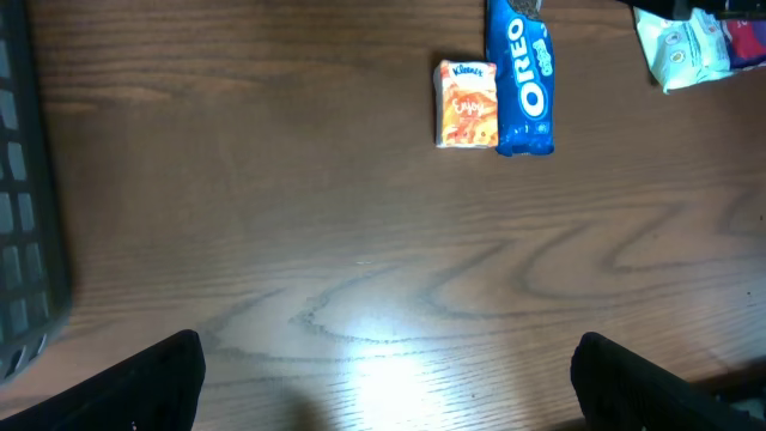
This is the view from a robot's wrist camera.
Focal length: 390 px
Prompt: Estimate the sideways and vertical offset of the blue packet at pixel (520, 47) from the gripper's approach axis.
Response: Right: 11.8cm, then up: 5.6cm

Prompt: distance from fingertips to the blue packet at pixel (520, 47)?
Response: Approx. 32.7cm

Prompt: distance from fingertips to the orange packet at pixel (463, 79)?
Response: Approx. 29.4cm

